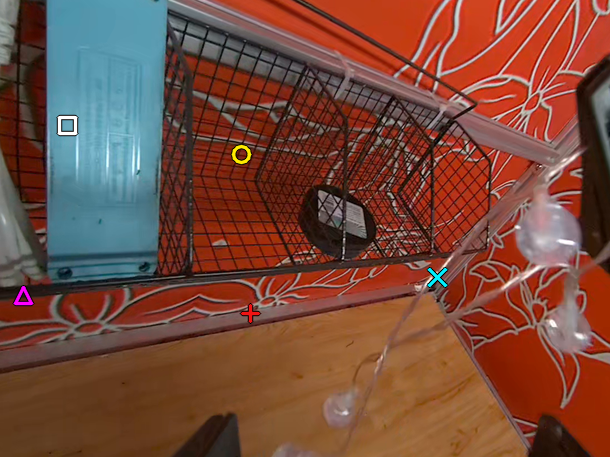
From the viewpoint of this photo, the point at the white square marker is 8.6 inches away.
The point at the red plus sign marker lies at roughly 24.7 inches from the camera.
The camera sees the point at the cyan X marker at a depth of 34.8 inches.
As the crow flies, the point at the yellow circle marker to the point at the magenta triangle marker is 9.6 inches.
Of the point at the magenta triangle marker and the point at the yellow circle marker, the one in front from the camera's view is the point at the magenta triangle marker.
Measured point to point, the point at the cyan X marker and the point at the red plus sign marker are 19.1 inches apart.
